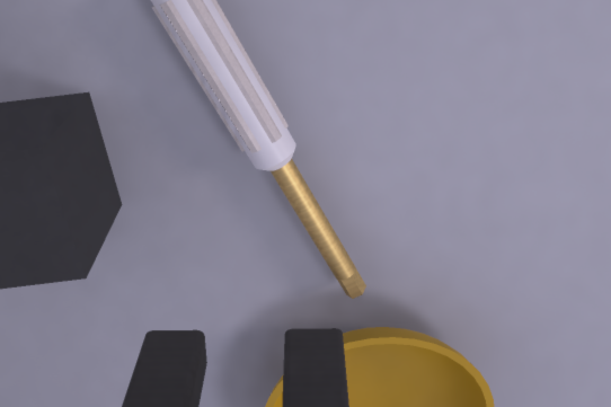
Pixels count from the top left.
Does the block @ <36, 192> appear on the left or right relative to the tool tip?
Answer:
left
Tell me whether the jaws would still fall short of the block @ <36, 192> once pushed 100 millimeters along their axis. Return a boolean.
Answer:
false
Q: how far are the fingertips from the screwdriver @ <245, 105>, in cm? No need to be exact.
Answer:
9 centimeters
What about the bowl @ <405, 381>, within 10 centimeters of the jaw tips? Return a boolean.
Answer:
false
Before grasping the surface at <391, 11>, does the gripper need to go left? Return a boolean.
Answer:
false
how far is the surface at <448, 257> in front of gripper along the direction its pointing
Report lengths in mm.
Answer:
103 millimeters
